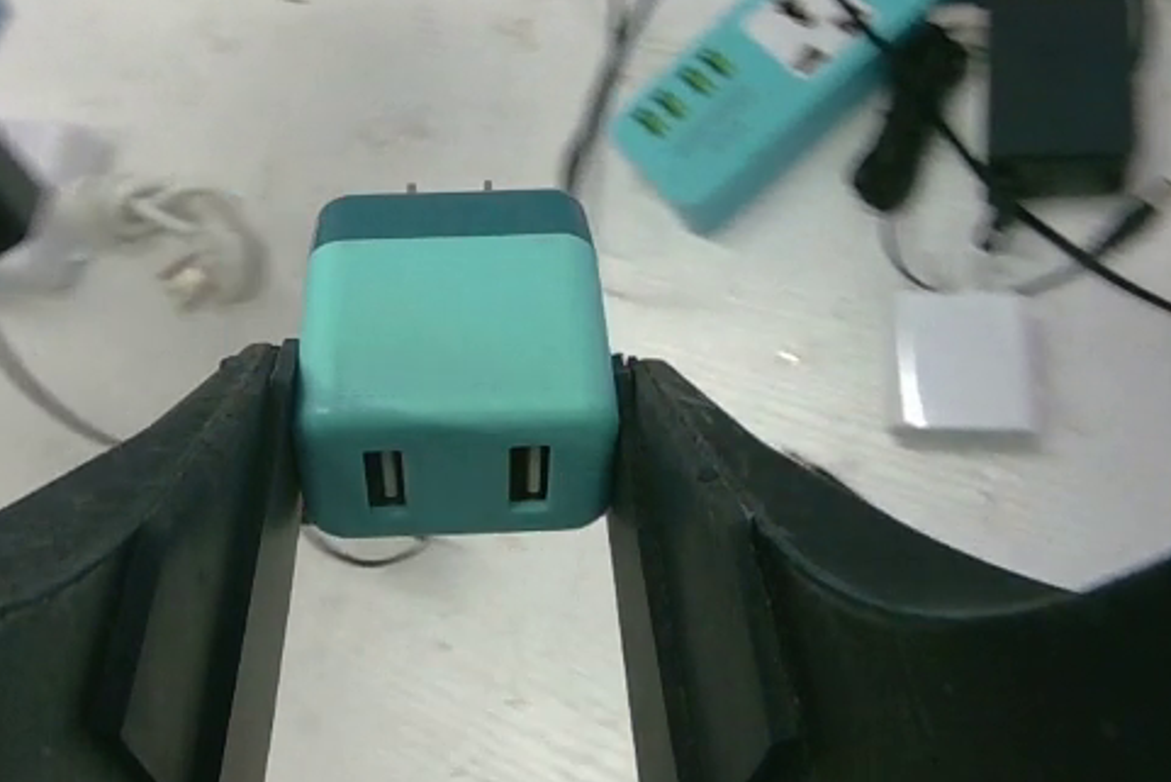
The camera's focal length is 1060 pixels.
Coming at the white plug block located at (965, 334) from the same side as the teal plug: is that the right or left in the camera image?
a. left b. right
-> a. left
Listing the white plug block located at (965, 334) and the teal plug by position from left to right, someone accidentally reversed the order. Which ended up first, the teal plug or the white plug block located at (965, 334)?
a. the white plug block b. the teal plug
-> a. the white plug block
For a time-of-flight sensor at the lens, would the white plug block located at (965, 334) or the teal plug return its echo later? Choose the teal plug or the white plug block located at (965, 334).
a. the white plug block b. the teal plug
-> a. the white plug block
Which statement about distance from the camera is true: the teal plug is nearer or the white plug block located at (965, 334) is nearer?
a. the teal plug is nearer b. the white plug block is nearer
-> a. the teal plug is nearer
